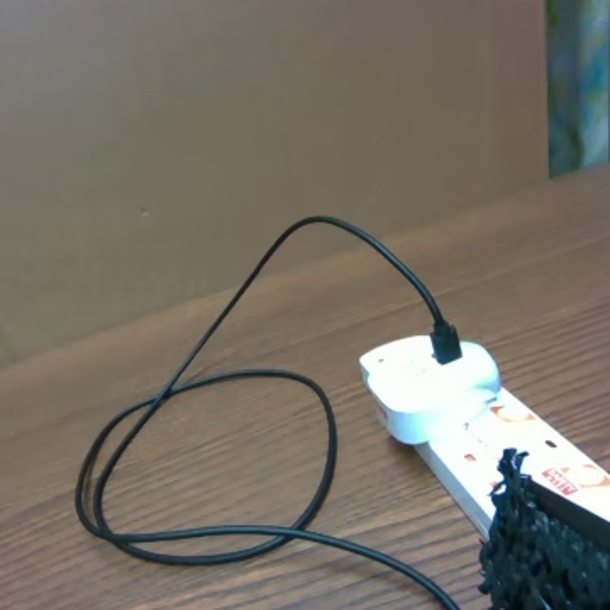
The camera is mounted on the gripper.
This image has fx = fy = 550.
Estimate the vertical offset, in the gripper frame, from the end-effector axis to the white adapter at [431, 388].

down 10 centimeters

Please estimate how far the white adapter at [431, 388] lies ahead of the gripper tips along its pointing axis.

roughly 18 centimeters

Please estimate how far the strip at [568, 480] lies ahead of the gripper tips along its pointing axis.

roughly 13 centimeters

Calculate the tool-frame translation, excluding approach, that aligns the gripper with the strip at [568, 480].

right 16 centimeters, down 11 centimeters

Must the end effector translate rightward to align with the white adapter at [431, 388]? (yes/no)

yes

